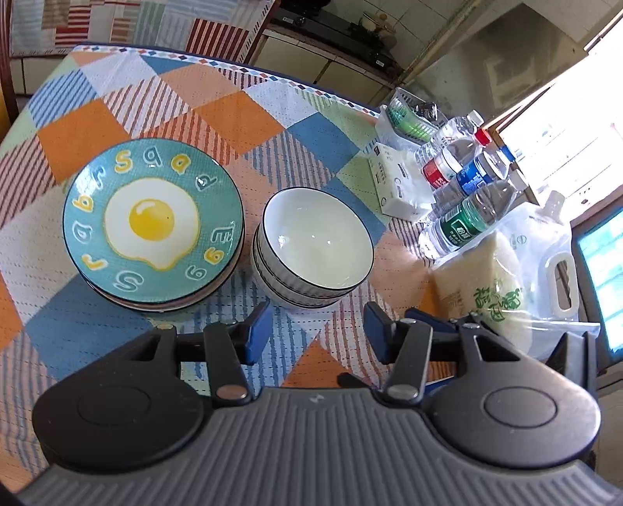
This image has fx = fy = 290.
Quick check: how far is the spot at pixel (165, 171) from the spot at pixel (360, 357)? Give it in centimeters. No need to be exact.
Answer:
33
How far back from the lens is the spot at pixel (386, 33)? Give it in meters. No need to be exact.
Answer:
1.21
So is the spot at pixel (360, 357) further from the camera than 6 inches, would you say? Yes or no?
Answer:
yes
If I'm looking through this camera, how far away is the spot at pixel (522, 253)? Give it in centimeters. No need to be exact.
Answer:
35
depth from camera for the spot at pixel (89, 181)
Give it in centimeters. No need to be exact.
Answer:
24
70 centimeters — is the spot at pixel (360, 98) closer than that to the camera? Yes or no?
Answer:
no
